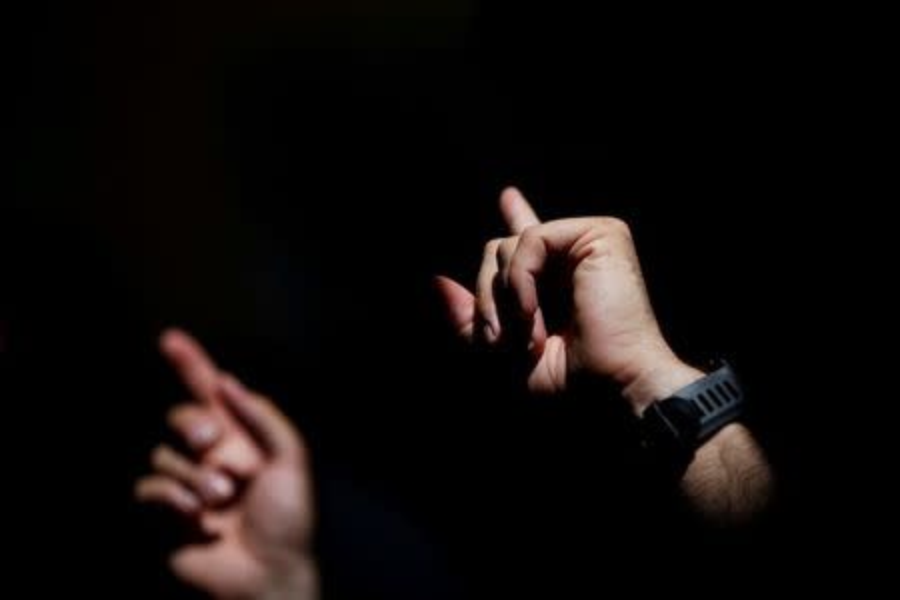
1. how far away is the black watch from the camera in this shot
375 mm
